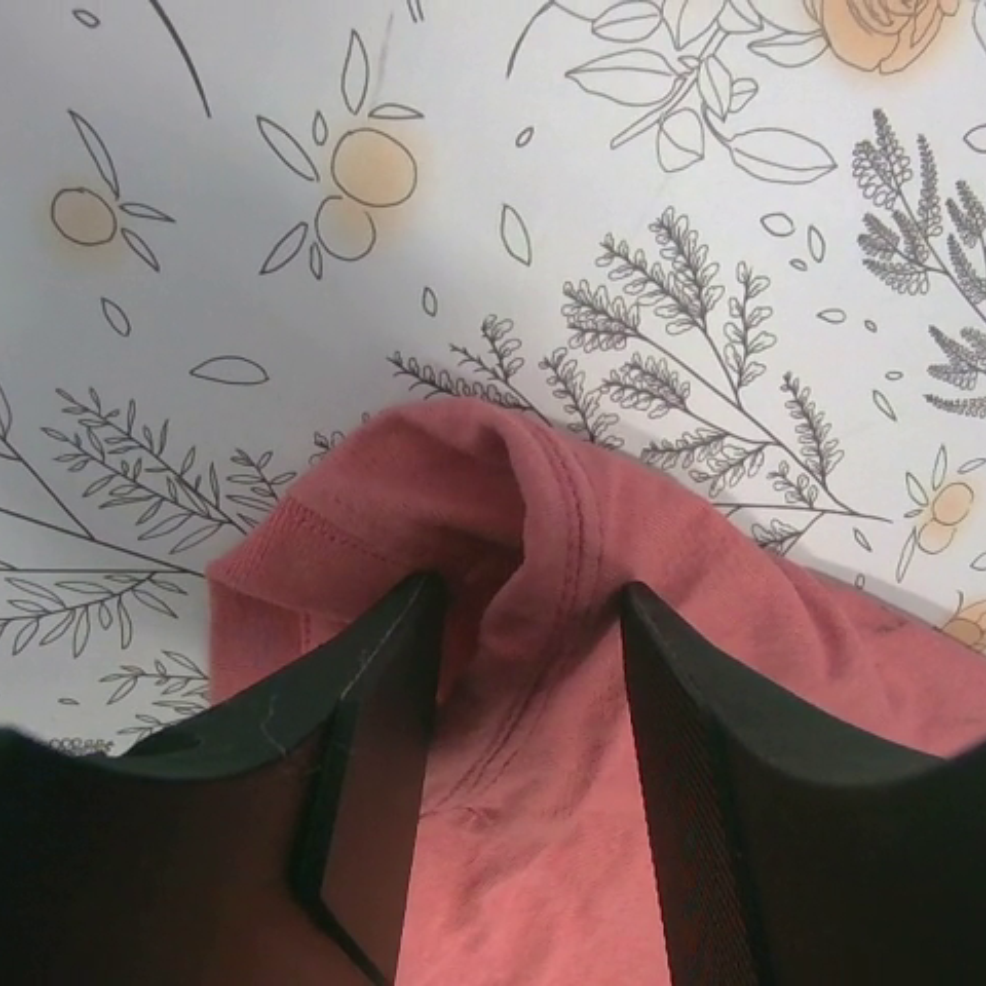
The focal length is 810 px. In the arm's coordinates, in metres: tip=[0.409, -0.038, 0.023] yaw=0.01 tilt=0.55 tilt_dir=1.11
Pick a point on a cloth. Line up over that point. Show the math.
Cloth: pixel (537, 522)
Where the gripper would land: (524, 598)
Error right in the image ≈ -0.001 m
Error up in the image ≈ 0.020 m
Image right, in the arm's axes = (cos(yaw), sin(yaw)) = (cos(0.01), sin(0.01)) = (1.000, 0.010)
Image up, in the arm's axes = (-sin(yaw), cos(yaw)) = (-0.010, 1.000)
Move = error right × image right + error up × image up = -0.001 × (1.000, 0.010) + 0.020 × (-0.010, 1.000) = (-0.001, 0.020) m
New position = tip + move = (0.409, -0.038) + (-0.001, 0.020) = (0.408, -0.018) m
Length of the move = √((-0.001)² + 0.020²) = 0.02002 m
Lined up before moving (within 0.02 m)? 0.02002 ≥ 0.02, so no
